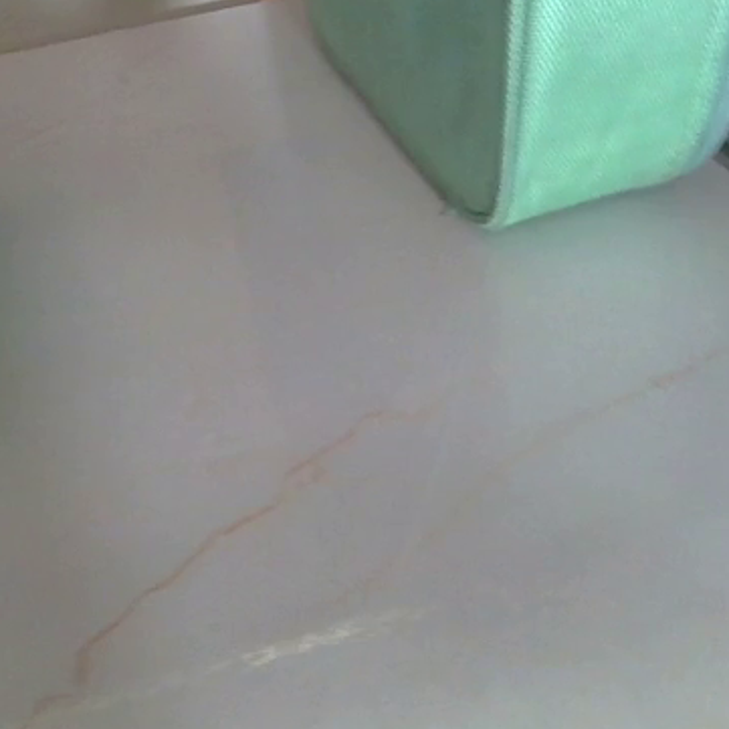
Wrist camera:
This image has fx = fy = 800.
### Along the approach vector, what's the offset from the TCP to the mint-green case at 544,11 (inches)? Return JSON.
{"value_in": 7.3}

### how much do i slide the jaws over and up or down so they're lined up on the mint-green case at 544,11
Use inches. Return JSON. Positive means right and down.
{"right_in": 2.2, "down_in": -2.0}

